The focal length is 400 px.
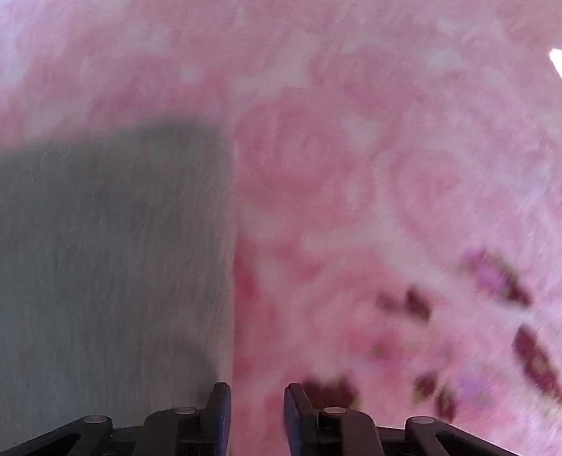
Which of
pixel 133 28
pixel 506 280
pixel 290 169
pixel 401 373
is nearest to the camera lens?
pixel 401 373

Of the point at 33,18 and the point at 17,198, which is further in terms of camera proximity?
the point at 33,18

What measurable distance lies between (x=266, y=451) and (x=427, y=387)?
8.0cm

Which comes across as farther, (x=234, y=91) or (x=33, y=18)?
(x=33, y=18)

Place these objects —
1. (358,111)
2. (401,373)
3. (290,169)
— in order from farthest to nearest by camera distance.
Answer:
(358,111)
(290,169)
(401,373)

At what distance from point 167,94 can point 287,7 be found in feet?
0.613

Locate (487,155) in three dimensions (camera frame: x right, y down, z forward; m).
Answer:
(0.147, -0.057, 0.262)

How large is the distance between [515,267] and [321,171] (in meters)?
0.129

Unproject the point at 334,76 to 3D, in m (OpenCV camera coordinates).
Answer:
(0.043, -0.122, 0.306)

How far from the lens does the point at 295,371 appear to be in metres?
0.173

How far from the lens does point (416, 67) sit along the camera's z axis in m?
0.326

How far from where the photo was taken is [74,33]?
36.9 centimetres

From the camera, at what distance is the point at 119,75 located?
0.309 metres

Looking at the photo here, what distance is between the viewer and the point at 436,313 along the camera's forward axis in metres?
0.191

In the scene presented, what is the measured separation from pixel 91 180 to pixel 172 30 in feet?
0.776

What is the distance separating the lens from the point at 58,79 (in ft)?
1.028

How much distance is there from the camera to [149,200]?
185 mm

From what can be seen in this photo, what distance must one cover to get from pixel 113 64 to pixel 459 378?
35.5 cm

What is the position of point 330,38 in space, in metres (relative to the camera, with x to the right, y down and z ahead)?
(0.047, -0.178, 0.346)

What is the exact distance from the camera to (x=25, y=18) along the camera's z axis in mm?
419

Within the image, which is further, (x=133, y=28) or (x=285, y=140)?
(x=133, y=28)

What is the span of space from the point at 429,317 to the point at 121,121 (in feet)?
0.780

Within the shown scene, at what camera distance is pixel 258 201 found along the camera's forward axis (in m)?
0.227
